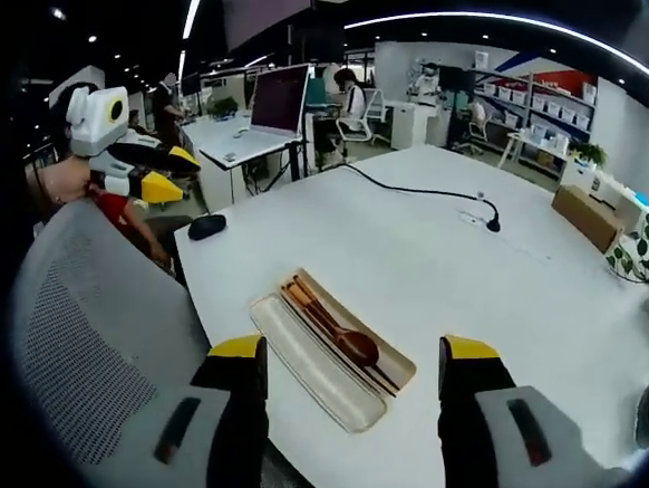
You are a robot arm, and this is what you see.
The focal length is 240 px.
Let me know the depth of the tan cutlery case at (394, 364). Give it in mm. 246
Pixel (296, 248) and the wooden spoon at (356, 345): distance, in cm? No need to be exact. 24
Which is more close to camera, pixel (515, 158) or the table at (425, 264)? table at (425, 264)
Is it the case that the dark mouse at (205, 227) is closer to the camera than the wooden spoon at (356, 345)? no
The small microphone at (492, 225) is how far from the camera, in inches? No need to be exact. 18
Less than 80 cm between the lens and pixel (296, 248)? yes
